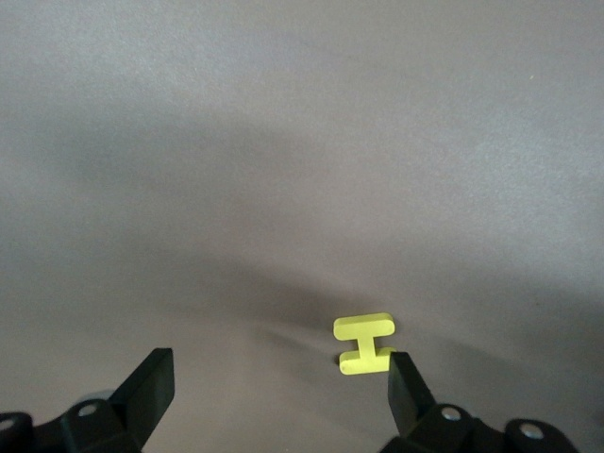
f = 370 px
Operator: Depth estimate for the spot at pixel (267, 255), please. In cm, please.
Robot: That's 19.4 cm.
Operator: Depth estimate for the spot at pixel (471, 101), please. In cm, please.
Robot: That's 17.1 cm.
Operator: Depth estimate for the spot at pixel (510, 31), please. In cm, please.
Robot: That's 16.4 cm.
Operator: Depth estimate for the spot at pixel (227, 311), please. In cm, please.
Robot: That's 20.2 cm.
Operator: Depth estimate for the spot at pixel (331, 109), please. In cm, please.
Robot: That's 17.7 cm.
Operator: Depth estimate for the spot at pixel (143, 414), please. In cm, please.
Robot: That's 12.3 cm.
